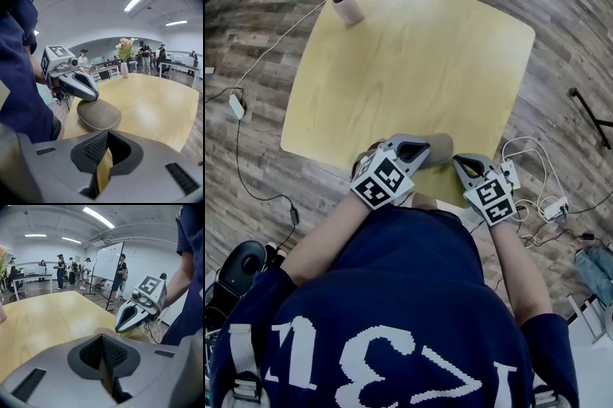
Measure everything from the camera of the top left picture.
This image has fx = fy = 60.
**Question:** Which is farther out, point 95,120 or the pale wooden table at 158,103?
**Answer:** It would be the pale wooden table at 158,103.

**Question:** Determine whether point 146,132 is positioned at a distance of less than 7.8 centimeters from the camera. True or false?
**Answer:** false

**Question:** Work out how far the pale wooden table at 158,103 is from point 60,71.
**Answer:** roughly 31.2 centimeters

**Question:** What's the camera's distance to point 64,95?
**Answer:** The depth is 19.2 centimeters.

